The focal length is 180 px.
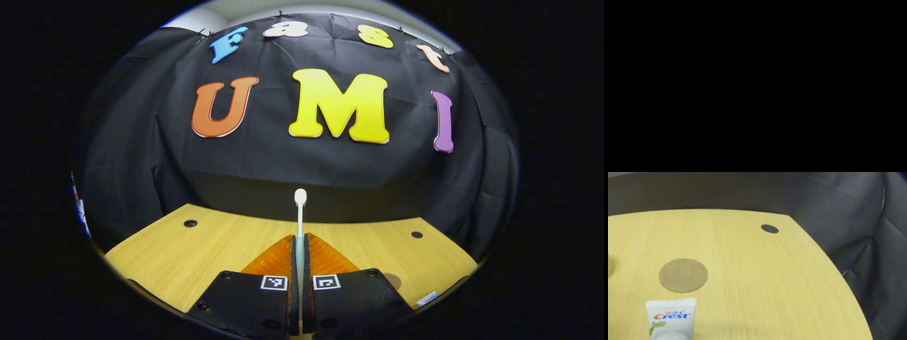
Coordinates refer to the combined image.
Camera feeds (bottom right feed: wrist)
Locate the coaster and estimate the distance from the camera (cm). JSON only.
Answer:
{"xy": [683, 275], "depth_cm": 28.1}

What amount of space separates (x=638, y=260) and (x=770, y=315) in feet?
0.884

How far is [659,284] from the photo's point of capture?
0.820ft

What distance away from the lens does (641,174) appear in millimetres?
412

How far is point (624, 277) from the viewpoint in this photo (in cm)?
24.1

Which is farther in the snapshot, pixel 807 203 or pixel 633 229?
pixel 807 203

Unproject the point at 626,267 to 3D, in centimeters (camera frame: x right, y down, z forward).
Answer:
(-23.9, 1.5, 26.1)

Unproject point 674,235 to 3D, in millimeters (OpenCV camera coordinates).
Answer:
(-187, -59, 383)

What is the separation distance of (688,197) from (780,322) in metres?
0.478

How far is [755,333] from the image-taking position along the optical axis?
0.747 ft

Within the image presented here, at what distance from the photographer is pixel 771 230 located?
20.04 inches

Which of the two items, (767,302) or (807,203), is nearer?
(767,302)

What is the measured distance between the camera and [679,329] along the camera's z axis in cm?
11.6

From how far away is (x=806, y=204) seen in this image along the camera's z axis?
0.630 metres

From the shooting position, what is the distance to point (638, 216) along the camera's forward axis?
0.448 m

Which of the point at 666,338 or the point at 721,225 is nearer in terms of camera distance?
the point at 666,338

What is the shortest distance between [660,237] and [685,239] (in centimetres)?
6.1

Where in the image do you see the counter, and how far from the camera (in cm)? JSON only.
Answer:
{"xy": [775, 309], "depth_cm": 27.5}

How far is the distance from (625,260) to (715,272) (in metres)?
0.183
